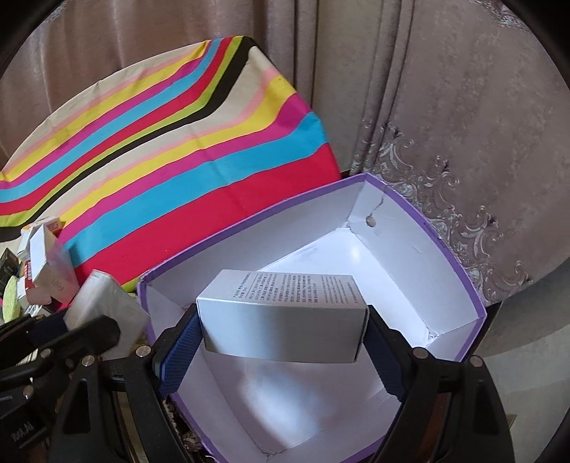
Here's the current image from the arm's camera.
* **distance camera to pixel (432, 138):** 23.8 inches
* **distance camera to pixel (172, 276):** 8.1 inches
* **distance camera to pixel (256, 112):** 13.0 inches
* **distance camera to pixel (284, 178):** 10.2 inches
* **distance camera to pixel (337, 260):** 12.4 inches
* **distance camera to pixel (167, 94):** 15.8 inches
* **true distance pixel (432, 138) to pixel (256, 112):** 27.0 inches
